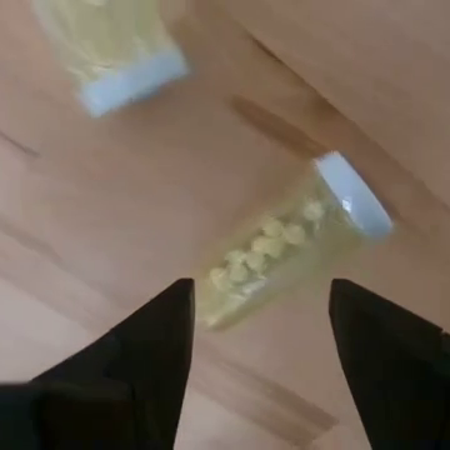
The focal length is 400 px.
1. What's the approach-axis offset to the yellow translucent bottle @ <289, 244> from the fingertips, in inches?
0.7 inches.
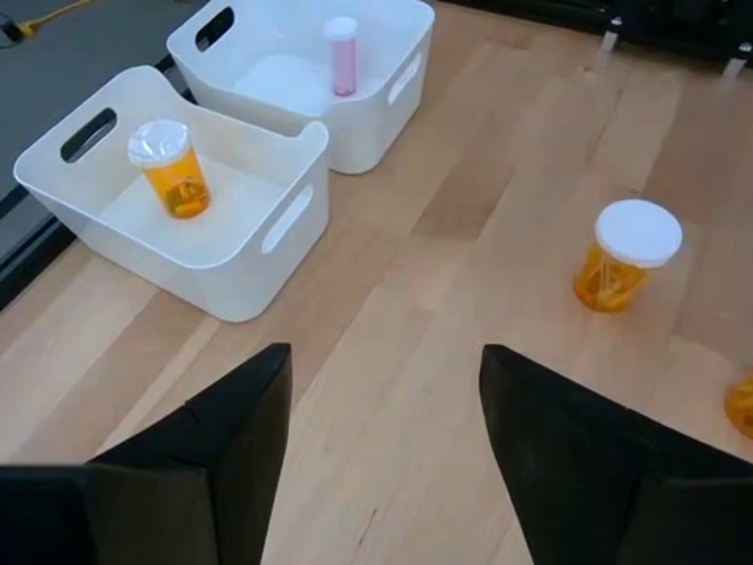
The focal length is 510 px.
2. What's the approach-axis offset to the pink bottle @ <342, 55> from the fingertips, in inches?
15.6 inches.
